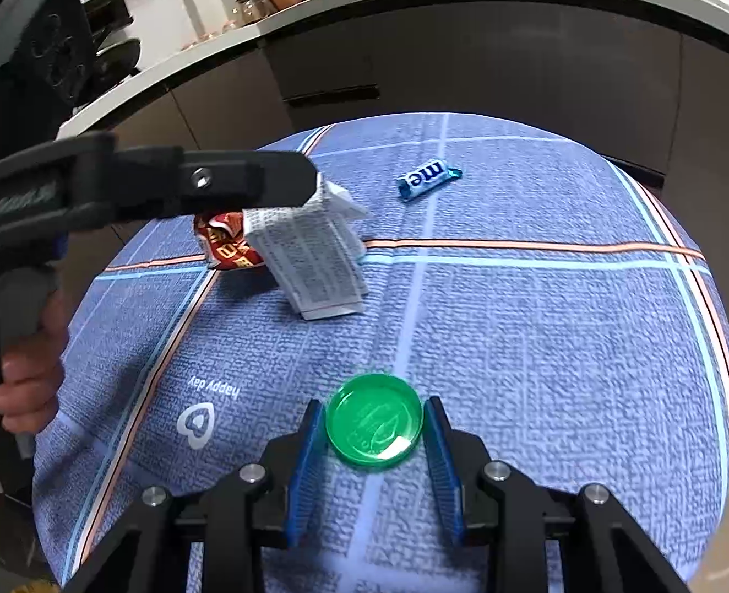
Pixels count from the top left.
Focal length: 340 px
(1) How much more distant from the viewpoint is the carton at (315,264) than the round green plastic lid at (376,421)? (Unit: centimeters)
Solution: 3.1
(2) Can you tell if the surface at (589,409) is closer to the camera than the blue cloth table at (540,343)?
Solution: yes
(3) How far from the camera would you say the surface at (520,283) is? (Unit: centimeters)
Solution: 15.7
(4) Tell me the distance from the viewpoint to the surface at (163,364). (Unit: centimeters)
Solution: 18.6
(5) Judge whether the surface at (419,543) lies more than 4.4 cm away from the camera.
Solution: yes
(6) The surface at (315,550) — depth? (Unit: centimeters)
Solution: 9.8
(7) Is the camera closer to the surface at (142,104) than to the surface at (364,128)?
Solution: no
